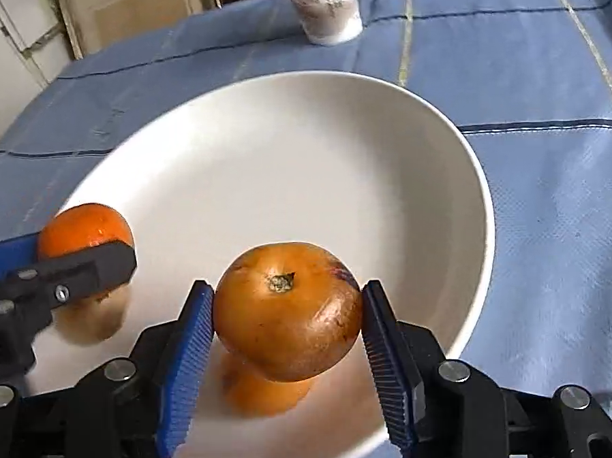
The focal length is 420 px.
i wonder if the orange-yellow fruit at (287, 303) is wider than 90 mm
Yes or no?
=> no
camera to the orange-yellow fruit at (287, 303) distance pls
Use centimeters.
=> Roughly 10.8 cm from the viewpoint.
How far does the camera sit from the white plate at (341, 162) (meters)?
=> 0.246 m or so.
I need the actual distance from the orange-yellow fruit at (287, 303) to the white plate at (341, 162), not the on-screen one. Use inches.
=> They're about 5.8 in apart.
